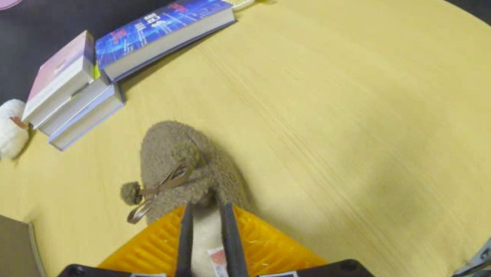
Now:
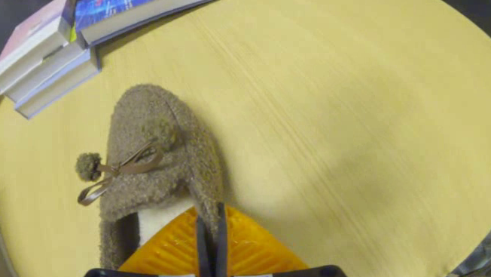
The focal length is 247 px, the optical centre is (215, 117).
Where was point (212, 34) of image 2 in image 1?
[222, 61]
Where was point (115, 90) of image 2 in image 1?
[141, 121]
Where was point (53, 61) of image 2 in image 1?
[80, 97]
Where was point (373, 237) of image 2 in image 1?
[381, 229]
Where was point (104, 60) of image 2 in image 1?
[127, 94]
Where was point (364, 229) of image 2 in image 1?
[371, 222]
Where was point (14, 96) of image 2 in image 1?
[47, 131]
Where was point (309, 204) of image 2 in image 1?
[319, 204]
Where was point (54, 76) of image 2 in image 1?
[83, 111]
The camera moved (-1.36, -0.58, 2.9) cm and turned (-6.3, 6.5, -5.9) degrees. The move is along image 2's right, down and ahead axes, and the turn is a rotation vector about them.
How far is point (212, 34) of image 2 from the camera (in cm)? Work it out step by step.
Same point in image 1: (222, 61)
Lens distortion: too large to triangulate
Depth by eye ≈ 29.5 cm
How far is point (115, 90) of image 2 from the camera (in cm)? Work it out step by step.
Same point in image 1: (141, 121)
Lens distortion: too large to triangulate
Depth by eye ≈ 28.3 cm
